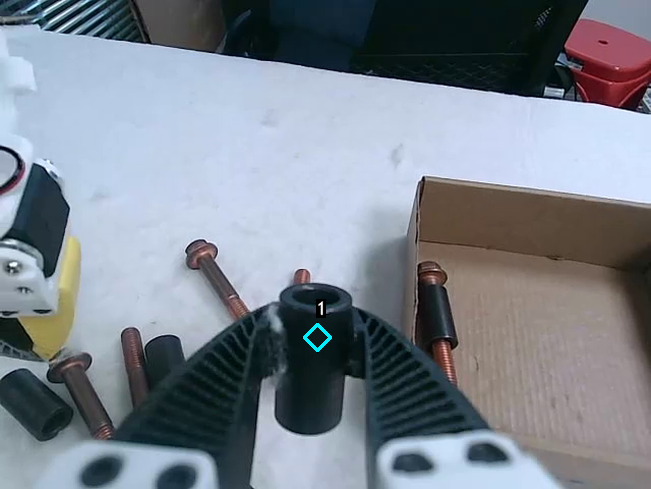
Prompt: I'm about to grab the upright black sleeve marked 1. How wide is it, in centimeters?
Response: 1.7

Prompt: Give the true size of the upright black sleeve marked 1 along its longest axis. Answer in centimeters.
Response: 4.1

